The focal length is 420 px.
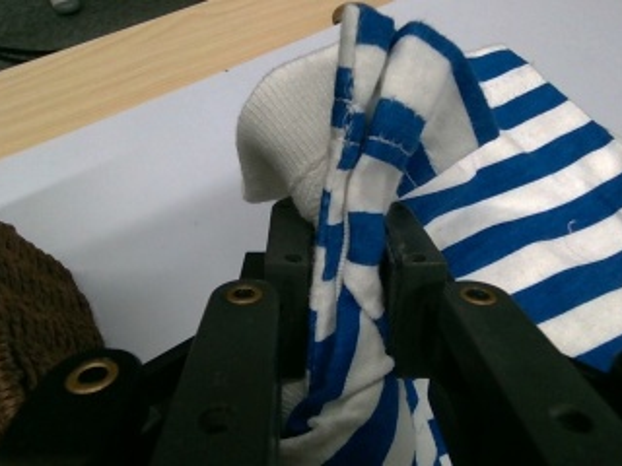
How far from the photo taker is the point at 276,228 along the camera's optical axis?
0.326 feet

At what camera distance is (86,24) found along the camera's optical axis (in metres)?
1.198

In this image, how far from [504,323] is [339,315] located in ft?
0.102

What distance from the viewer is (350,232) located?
0.294 feet

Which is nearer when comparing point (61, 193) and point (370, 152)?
point (370, 152)

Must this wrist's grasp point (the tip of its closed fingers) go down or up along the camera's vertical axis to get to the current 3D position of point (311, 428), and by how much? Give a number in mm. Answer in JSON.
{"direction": "down", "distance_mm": 37}

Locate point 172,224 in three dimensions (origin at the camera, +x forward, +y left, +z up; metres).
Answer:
(0.289, 0.095, 0.006)

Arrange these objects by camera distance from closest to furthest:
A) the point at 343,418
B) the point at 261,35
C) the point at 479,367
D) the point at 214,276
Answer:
the point at 479,367, the point at 343,418, the point at 214,276, the point at 261,35

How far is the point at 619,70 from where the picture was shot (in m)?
0.383

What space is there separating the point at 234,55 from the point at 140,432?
36.7 cm

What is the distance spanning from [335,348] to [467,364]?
0.027 metres

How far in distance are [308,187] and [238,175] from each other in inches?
8.50

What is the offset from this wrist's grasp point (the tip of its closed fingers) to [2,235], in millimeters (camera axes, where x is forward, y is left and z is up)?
(79, 150, 1)

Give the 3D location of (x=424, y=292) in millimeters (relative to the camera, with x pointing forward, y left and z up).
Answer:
(85, -23, -12)

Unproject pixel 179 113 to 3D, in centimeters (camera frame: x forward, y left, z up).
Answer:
(32.3, 10.0, 9.2)

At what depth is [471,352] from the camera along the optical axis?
65mm

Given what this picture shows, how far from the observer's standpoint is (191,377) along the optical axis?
0.188 ft

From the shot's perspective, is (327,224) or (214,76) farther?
(214,76)

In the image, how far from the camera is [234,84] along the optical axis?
0.337 m

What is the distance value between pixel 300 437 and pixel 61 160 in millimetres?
295

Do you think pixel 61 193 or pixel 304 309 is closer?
pixel 304 309

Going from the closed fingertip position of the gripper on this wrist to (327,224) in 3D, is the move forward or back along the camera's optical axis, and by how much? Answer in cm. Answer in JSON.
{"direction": "back", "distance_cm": 2.3}

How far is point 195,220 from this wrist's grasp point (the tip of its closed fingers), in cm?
20.1

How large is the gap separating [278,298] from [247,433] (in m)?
0.029

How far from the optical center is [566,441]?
0.155ft

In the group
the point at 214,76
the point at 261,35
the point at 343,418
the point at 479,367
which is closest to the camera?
the point at 479,367

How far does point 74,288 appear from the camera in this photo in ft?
0.839
